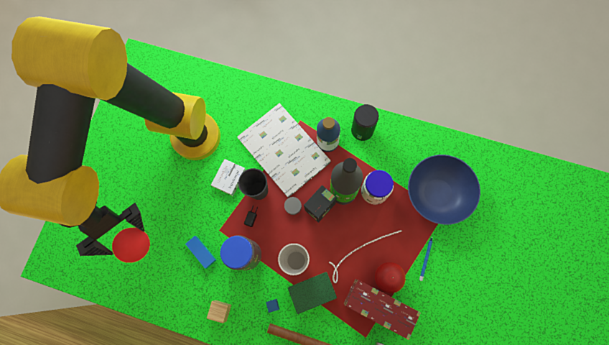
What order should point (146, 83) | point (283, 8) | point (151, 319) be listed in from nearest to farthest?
point (146, 83) → point (151, 319) → point (283, 8)

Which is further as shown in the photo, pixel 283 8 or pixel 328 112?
pixel 283 8

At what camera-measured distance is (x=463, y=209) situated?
1.152m

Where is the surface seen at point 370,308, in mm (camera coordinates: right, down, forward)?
(159, 330, 1038)

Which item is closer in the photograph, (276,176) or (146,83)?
(146,83)

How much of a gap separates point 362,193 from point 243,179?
12.91 inches

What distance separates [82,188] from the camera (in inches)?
29.61

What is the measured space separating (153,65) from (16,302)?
4.816ft

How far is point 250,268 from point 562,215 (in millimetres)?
856

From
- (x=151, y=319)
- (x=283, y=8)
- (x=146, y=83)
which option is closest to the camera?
(x=146, y=83)

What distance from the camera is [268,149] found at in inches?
48.55

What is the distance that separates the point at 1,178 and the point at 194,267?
22.20 inches

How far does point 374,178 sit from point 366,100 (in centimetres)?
115.1

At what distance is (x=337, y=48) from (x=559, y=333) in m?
1.642

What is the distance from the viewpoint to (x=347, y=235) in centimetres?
117.8

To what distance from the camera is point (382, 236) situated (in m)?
1.170

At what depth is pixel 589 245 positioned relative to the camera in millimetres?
1146

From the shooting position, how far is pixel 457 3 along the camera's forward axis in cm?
228.7

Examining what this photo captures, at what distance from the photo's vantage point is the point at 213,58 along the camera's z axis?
2.271 metres

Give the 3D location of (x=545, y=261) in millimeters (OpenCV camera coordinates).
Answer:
(642, 238, 1141)

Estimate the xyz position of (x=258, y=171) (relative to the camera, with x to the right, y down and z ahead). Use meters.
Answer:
(-0.122, -0.003, 1.123)

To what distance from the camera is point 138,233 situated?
3.073 feet
